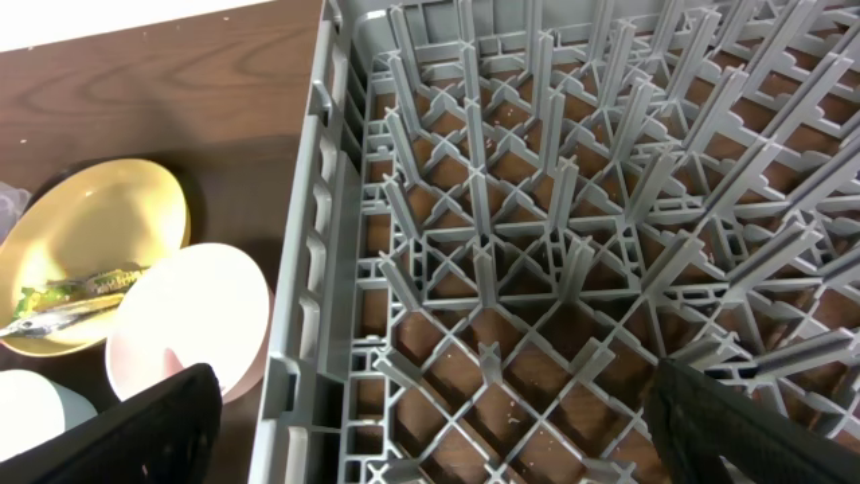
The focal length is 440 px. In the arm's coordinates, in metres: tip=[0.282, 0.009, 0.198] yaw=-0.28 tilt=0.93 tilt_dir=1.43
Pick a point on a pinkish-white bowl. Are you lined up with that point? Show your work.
Pinkish-white bowl: at (195, 308)
Where the gripper would land if lowered straight down: (486, 446)
Offset right in the image ≈ -0.215 m
Offset up in the image ≈ 0.095 m
Image right, in the arm's axes = (cos(yaw), sin(yaw)) = (cos(-0.28), sin(-0.28)) = (0.961, -0.276)
Image up, in the arm's axes = (-sin(yaw), cos(yaw)) = (0.276, 0.961)
Move = offset right × image right + offset up × image up = -0.215 × (0.961, -0.276) + 0.095 × (0.276, 0.961) = (-0.180, 0.151) m
Target = tip + move = (0.282, 0.009) + (-0.180, 0.151) = (0.102, 0.160) m
Distance to move = √((-0.180)² + 0.151²) = 0.235 m
Lined up (within 0.02 m)? 0.235 ≥ 0.02, so no
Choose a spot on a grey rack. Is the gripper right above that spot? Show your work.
Grey rack: at (632, 239)
Where the gripper would land if lowered straight down: (486, 446)
Offset right in the image ≈ 0.110 m
Offset up in the image ≈ 0.131 m
Image right, in the arm's axes = (cos(yaw), sin(yaw)) = (cos(-0.28), sin(-0.28)) = (0.961, -0.276)
Image up, in the arm's axes = (-sin(yaw), cos(yaw)) = (0.276, 0.961)
Move = offset right × image right + offset up × image up = 0.110 × (0.961, -0.276) + 0.131 × (0.276, 0.961) = (0.142, 0.096) m
Target = tip + move = (0.282, 0.009) + (0.142, 0.096) = (0.424, 0.105) m
Distance to move = √(0.142² + 0.096²) = 0.171 m
Lined up (within 0.02 m)? 0.171 ≥ 0.02, so no
